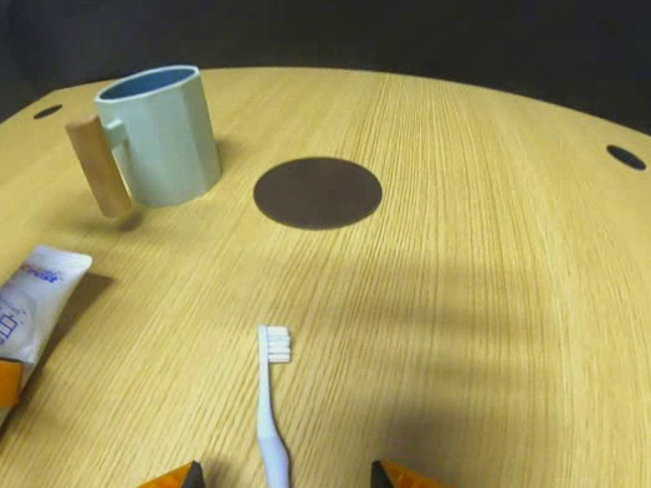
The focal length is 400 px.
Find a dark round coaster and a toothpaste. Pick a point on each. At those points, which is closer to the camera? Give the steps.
Dark round coaster: pixel (319, 194), depth ≈ 25.9 cm
Toothpaste: pixel (10, 334), depth ≈ 16.9 cm
Depths: 16.9 < 25.9
Closer: toothpaste
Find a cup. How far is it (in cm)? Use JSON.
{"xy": [143, 148], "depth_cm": 22.2}
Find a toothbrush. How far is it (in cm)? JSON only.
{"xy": [270, 334], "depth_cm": 18.8}
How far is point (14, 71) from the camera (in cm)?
44.9
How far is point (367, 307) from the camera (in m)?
0.197
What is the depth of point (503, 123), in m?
0.330
